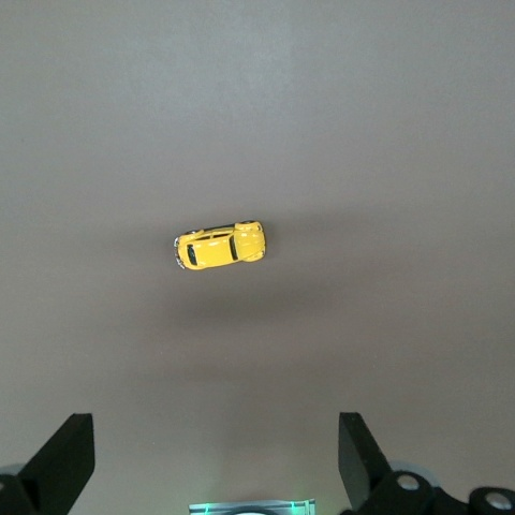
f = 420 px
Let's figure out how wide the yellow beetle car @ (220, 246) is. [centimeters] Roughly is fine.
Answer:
5 centimeters
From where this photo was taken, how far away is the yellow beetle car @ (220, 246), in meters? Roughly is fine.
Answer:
0.48 meters
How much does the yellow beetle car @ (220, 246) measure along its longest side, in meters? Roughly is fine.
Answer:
0.11 meters
